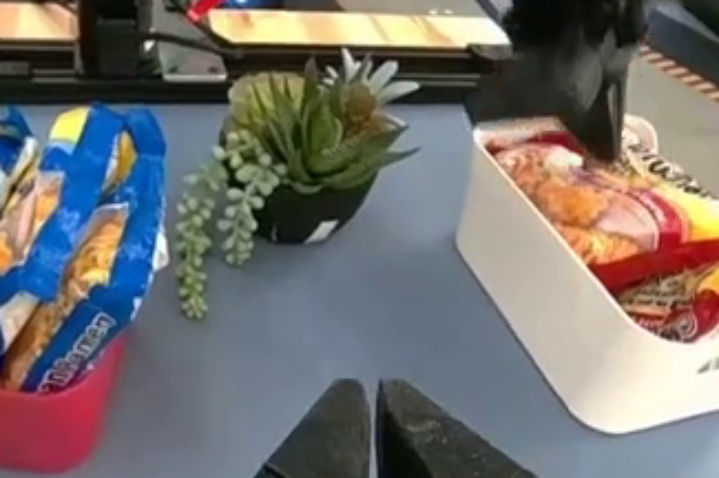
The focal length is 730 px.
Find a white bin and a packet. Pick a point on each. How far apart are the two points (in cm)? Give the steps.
White bin: pixel (633, 379), depth ≈ 35.3 cm
Packet: pixel (78, 321), depth ≈ 26.6 cm
Difference in the image plane ≈ 24.5 cm
Depth difference = 35.3 - 26.6 = 8.7 cm
Straight-line distance = sqrt(difference in the image plane^2 + depth difference^2) = sqrt(24.5^2 + 8.7^2) = 26.0 cm
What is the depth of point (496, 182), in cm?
41.9
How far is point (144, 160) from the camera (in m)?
0.311
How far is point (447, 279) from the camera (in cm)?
46.2
